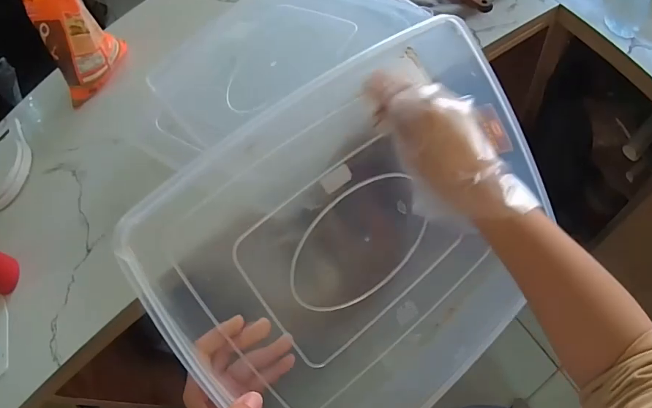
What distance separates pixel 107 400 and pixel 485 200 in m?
0.714

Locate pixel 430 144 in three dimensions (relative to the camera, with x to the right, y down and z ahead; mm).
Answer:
(82, -49, 354)

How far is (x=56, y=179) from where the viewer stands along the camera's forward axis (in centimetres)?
66.5

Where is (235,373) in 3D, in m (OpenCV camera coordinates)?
(-0.077, 0.140, 0.355)

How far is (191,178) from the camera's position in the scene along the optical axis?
0.273m

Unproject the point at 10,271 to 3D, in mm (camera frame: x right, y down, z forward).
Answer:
(-498, 83, 579)

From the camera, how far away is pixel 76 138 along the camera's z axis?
695 mm

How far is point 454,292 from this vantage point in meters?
0.459

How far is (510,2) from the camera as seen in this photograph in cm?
66.7

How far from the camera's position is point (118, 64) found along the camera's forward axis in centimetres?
74.4

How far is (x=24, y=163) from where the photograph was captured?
0.678 m

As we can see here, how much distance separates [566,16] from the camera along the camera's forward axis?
2.190 feet

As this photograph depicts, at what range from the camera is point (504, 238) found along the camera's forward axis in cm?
33.3
